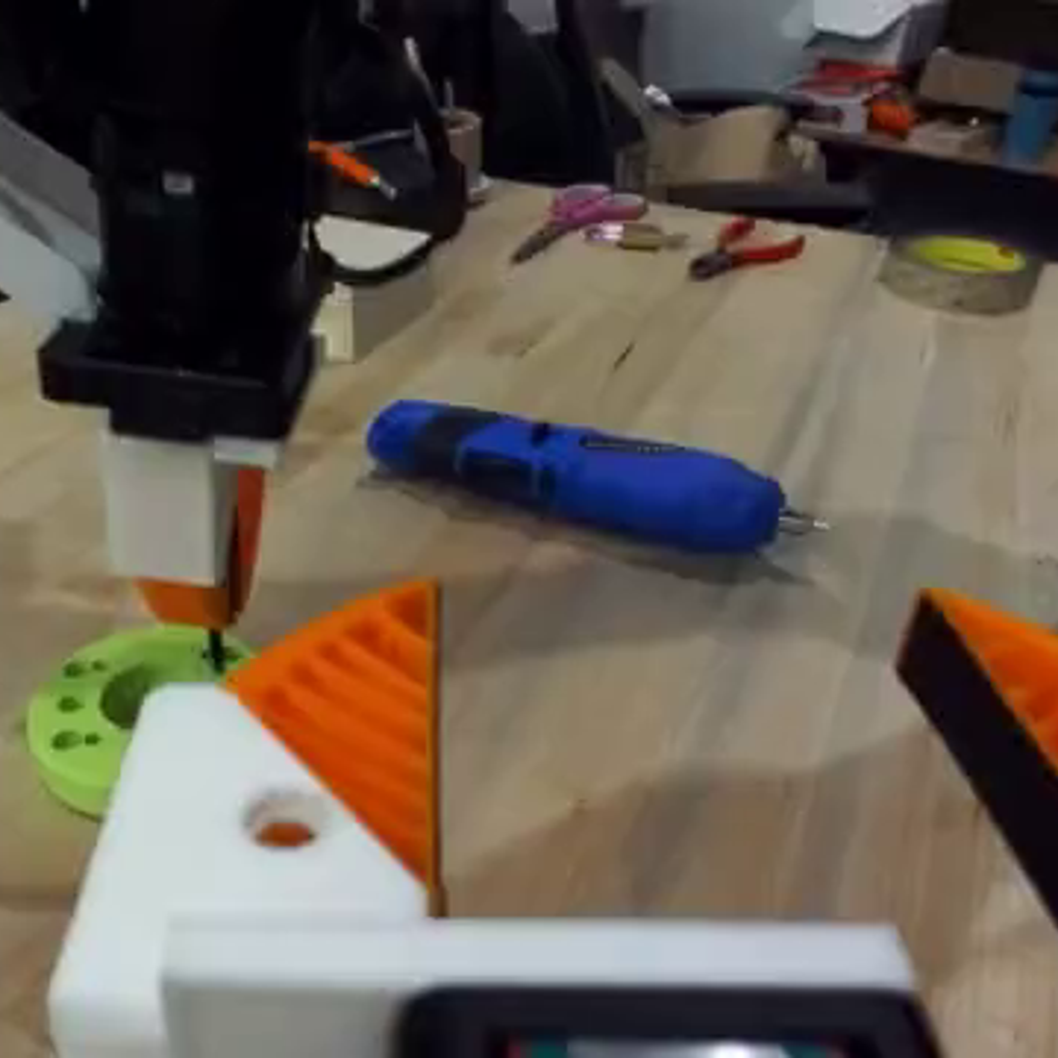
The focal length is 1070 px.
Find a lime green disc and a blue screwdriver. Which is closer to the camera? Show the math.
Lime green disc: at (83, 709), depth ≈ 38.2 cm
Blue screwdriver: at (665, 495), depth ≈ 48.4 cm
Depths: 38.2 < 48.4
Answer: lime green disc
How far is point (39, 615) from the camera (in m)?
0.46
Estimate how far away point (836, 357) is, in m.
0.69
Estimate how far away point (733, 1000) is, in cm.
9.9
